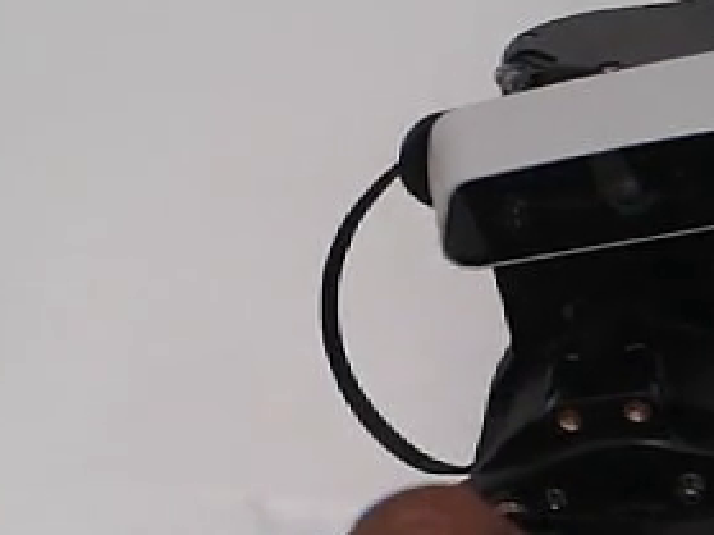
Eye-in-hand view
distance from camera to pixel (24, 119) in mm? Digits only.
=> 651
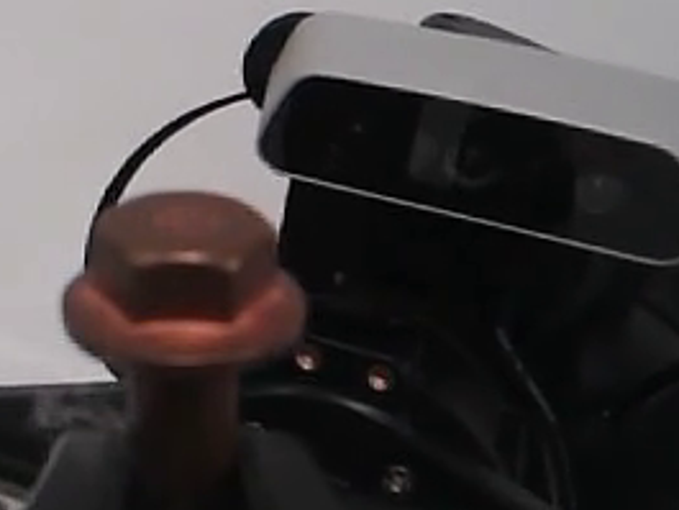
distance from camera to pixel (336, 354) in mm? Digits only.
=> 227
